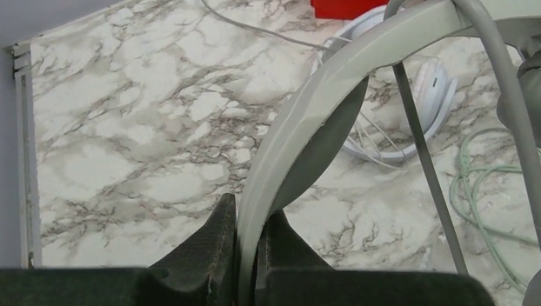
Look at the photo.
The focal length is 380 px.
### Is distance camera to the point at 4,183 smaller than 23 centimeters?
No.

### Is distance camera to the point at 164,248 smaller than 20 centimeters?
No.

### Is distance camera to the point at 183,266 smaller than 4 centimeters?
No.

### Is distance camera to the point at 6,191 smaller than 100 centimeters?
Yes.

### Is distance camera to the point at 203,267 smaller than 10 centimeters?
Yes.

